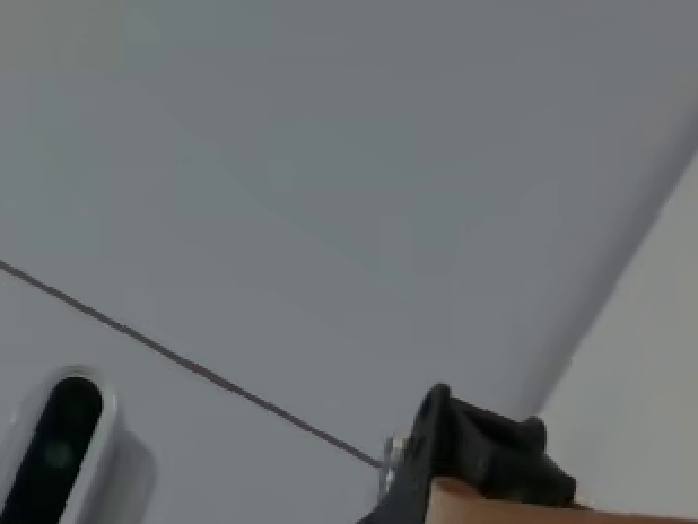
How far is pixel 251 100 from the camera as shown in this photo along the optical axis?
796mm

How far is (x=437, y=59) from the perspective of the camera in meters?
0.815

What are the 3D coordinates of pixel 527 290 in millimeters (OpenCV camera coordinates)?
(109, 17, 848)

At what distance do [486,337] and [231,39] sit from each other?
0.241 meters

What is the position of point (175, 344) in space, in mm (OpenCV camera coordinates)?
(-103, 49, 812)

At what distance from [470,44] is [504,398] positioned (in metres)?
0.219

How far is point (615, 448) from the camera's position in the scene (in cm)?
71.1

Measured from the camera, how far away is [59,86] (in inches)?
30.33

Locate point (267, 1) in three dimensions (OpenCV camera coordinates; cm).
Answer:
(-4.7, -15.2, 78.8)

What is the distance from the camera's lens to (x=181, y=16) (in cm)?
77.9

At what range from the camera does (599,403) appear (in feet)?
2.463

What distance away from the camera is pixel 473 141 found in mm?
827

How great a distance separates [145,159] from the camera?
0.789m

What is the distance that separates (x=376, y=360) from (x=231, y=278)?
10.3 centimetres

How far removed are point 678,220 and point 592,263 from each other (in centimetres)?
8.7

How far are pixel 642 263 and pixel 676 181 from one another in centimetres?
8.8

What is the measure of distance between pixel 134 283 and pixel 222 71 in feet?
0.444

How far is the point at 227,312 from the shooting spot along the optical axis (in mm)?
816
